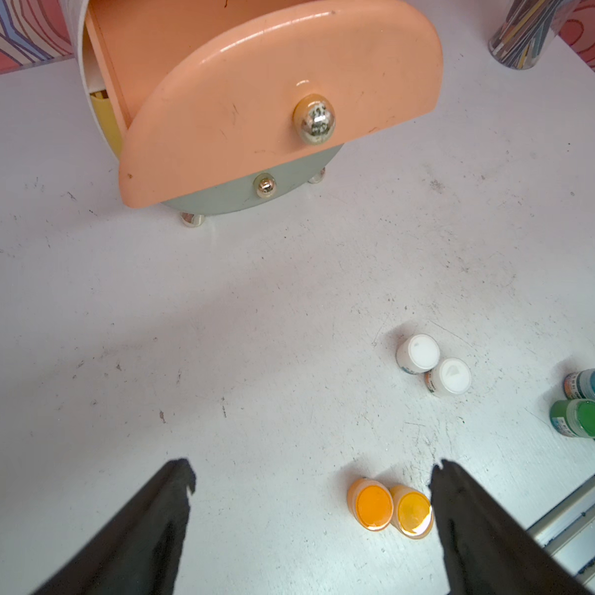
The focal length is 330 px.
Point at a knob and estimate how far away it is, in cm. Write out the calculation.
Location: (315, 122)
Edges: (295, 129), (332, 110)
Apparent size = sqrt((332 - 295)**2 + (129 - 110)**2) = 42 px
Physical size ~ 2.1 cm
Depth = focal length * physical size / apparent size = 330 * 2.1 / 42 = 16.5 cm
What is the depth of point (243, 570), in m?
0.275
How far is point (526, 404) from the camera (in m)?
0.347
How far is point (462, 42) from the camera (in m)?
0.546
